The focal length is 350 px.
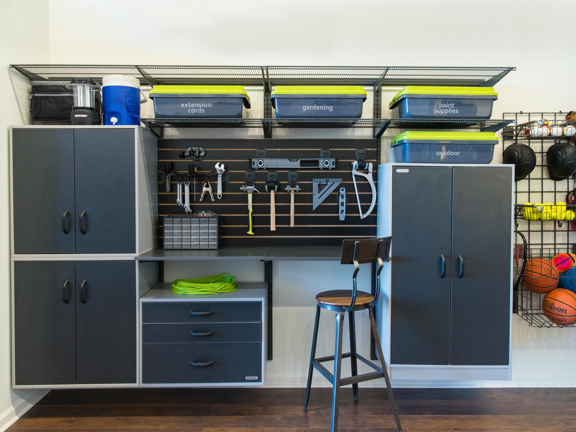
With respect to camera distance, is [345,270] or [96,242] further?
[345,270]

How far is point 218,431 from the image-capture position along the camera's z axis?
2164mm

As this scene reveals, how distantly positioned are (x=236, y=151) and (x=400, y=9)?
168 cm

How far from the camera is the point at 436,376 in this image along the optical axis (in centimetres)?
225

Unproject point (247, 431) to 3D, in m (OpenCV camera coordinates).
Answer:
(-0.25, 1.34, 2.16)

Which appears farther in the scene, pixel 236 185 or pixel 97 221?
pixel 236 185

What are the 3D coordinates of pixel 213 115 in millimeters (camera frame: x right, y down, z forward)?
(-497, -671, 2345)

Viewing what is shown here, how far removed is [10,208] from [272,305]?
1.84 m

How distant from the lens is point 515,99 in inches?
104

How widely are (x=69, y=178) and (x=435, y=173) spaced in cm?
232

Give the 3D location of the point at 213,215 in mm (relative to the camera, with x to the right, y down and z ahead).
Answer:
(-547, 0, 2591)

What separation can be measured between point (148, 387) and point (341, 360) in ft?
4.43

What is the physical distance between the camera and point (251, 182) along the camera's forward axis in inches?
104

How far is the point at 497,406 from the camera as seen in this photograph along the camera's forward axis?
2.38m

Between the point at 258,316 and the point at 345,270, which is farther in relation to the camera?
the point at 345,270

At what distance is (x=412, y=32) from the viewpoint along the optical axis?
8.73 ft

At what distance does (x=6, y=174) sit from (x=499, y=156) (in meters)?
3.43

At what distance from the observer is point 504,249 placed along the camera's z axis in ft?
7.22

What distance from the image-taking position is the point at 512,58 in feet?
8.63

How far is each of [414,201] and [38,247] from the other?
7.88 ft

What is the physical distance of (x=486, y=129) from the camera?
8.41 ft
